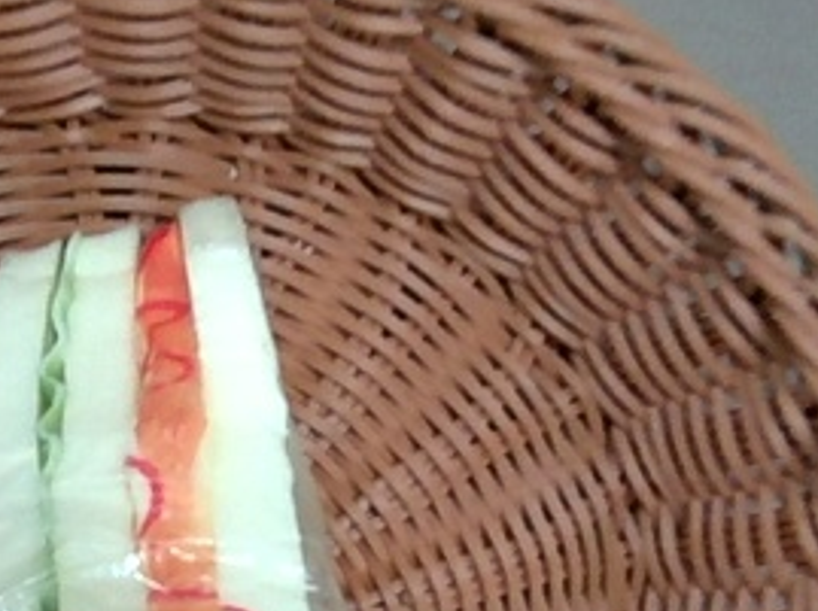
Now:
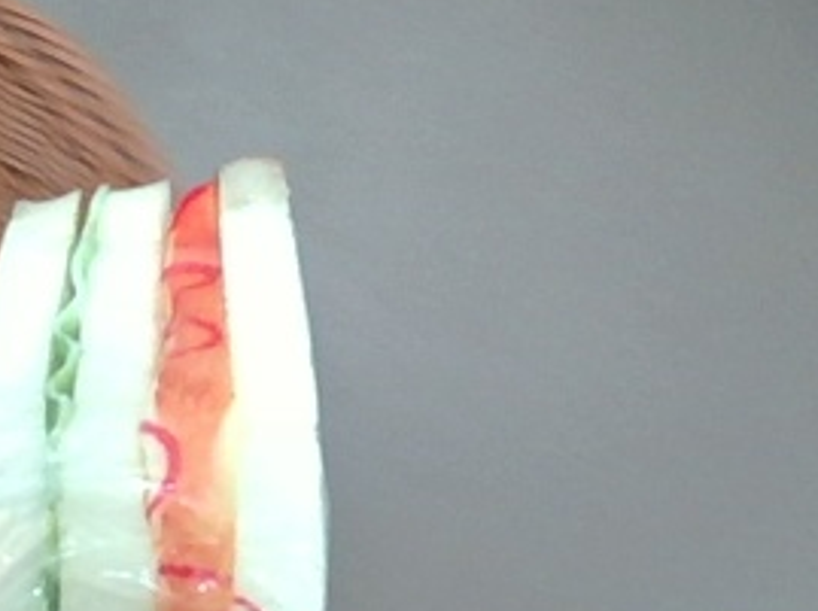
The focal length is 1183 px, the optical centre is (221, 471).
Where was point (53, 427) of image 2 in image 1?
moved
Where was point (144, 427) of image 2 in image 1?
moved
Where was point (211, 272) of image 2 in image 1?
moved
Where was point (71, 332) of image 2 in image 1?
moved
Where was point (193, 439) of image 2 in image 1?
moved
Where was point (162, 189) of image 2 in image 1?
moved
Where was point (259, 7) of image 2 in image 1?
out of view
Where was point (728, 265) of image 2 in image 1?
out of view
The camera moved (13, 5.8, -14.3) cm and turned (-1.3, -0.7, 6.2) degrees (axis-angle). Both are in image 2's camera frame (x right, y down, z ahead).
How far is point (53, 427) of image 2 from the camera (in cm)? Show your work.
Match in image 1: it moved, so can't triangulate
Depth by eye ≈ 14.6 cm
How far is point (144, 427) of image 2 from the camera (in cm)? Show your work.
Match in image 1: it moved, so can't triangulate
Depth by eye ≈ 14.5 cm
